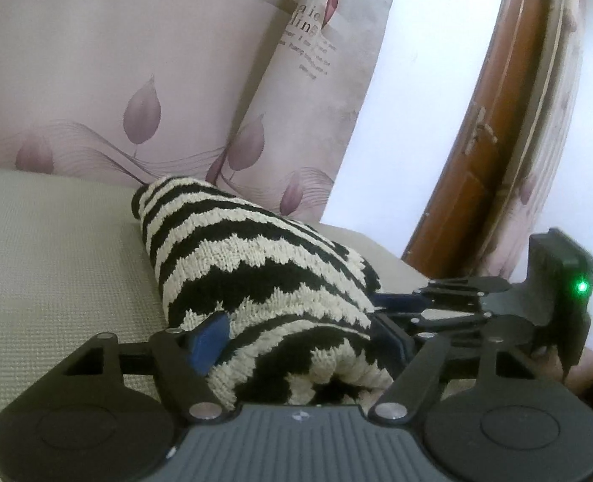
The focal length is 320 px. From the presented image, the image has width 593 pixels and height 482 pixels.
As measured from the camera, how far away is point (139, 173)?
41.1 cm

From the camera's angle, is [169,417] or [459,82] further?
[459,82]

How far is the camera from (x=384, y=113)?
63.1 cm

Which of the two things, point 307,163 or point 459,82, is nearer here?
point 307,163

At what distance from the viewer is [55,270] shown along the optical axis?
18.2cm

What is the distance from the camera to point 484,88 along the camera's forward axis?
80.8cm

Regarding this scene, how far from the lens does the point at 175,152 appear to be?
42.8cm

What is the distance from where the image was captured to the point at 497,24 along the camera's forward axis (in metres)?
0.702

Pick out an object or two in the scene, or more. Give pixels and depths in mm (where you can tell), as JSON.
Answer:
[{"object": "black-and-cream zigzag knit garment", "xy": [261, 275]}, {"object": "beige sofa seat", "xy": [50, 267], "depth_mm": 180}, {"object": "brown wooden door", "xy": [486, 144], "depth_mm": 950}]

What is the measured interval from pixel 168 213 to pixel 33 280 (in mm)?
117

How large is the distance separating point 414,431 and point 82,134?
45.3 centimetres

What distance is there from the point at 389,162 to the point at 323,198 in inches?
8.17

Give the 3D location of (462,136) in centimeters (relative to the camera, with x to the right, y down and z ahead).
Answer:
(52.3, -33.2, 85.1)

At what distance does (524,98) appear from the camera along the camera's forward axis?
3.298 ft

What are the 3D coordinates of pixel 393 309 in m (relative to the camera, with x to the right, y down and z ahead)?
(0.088, 0.062, 0.268)

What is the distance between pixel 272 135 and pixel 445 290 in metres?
0.333

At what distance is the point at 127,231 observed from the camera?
27.9 centimetres

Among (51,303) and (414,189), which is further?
(414,189)
